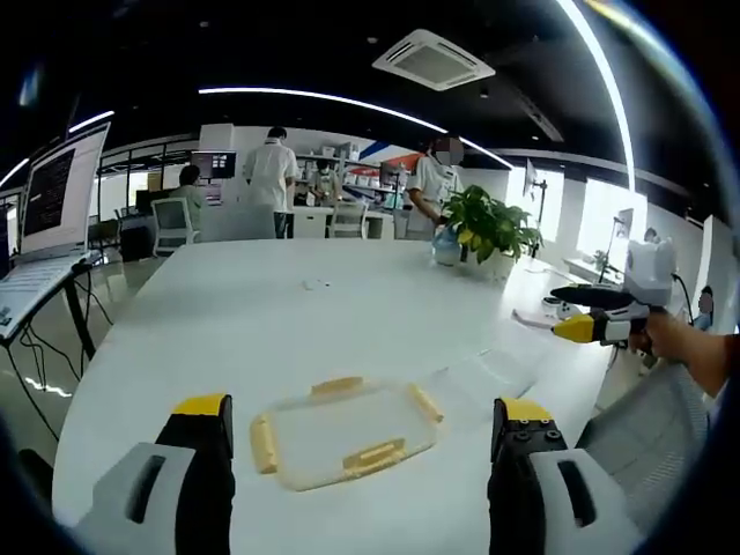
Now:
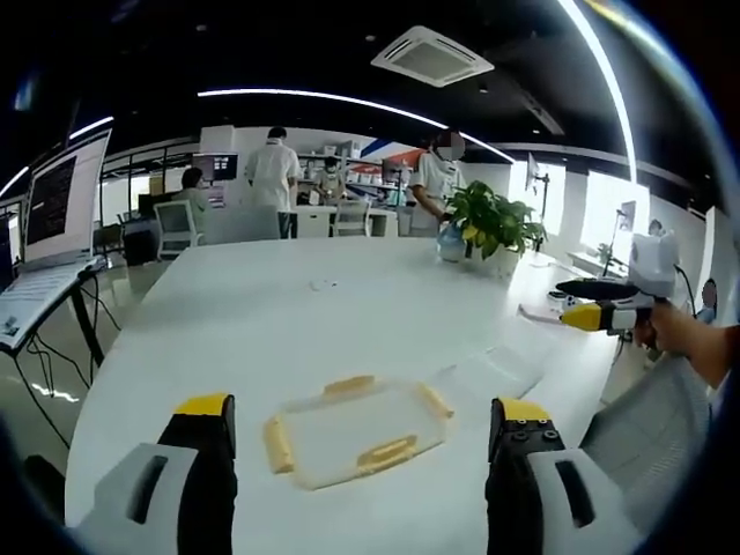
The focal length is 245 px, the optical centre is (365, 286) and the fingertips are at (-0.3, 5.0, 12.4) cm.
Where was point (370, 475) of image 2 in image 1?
[356, 479]
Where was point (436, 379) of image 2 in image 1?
[431, 380]
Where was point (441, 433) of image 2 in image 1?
[431, 436]
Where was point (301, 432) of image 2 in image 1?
[288, 432]
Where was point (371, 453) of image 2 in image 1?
[359, 456]
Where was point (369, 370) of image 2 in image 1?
[358, 372]
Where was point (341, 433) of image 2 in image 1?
[329, 434]
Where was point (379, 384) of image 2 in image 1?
[368, 385]
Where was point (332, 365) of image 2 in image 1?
[322, 365]
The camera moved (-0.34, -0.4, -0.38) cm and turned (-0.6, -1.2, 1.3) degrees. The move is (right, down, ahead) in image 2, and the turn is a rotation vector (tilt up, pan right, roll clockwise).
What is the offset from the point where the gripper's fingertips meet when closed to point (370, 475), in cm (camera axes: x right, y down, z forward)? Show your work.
Match in image 1: (356, 479)
Lens distortion: too large to triangulate
Depth: about 17.5 cm
Right of the camera: about 0.5 cm
Down from the camera: about 17.4 cm
Offset = (right, down, depth) - fingertips = (0.5, 17.4, 17.5) - (-0.3, 5.0, 12.4) = (0.8, 12.4, 5.1) cm
Between the fingers? no
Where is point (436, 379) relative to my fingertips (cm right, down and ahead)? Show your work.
Match in image 1: (431, 380)
Lens distortion: small
Without the rotation = (431, 380) rotated by (0.6, 1.2, -1.3) degrees = (438, 376)
Shift in y = 376 - 379 = -3 px, too small to triangulate
Depth: about 30.9 cm
Right of the camera: about 9.8 cm
Down from the camera: about 12.9 cm
Offset = (right, down, depth) - fingertips = (9.8, 12.9, 30.9) - (-0.3, 5.0, 12.4) = (10.1, 7.9, 18.5) cm
Between the fingers? no
